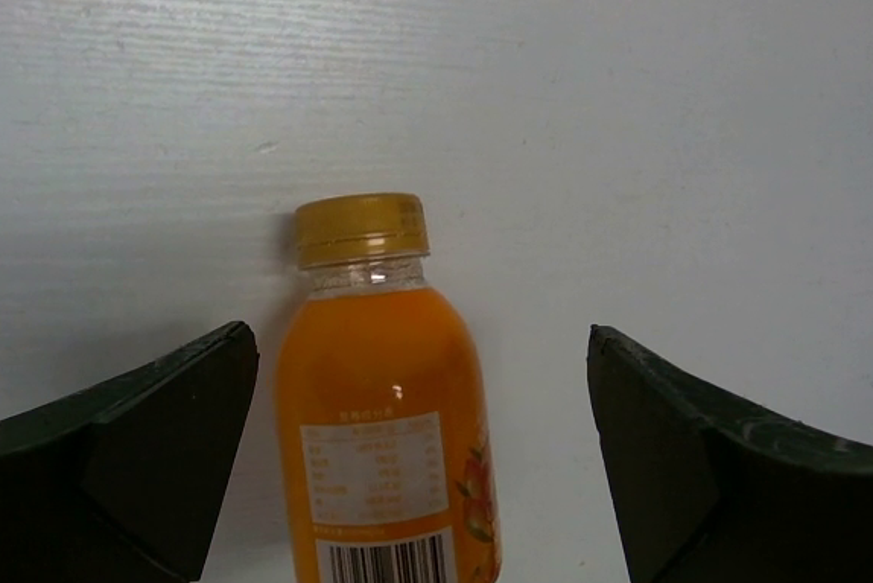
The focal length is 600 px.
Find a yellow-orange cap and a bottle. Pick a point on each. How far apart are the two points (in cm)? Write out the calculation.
Yellow-orange cap: pixel (355, 227), depth ≈ 16.6 cm
Bottle: pixel (379, 378), depth ≈ 15.5 cm
Difference across the image ≈ 4.1 cm
Depth difference = 16.6 − 15.5 = 1.1 cm
Distance = √(difference across the image² + depth difference²) = √(4.1² + 1.1²) = 4.2 cm
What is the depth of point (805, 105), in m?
0.28
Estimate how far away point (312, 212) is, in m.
0.17
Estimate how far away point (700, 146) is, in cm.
25.8
